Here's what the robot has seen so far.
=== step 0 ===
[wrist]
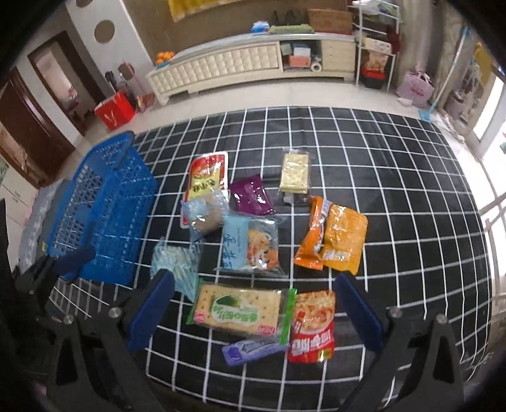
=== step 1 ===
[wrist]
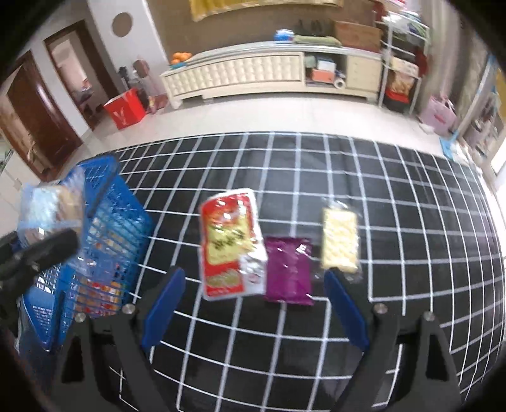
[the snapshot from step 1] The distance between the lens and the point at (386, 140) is 91.0 centimetres.
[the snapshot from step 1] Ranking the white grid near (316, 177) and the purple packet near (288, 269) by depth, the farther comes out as the white grid.
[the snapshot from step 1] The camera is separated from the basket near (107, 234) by 18.3 centimetres.
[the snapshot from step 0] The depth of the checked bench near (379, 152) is 30.3 centimetres.
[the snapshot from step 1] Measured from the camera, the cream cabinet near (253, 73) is 115.2 centimetres away.
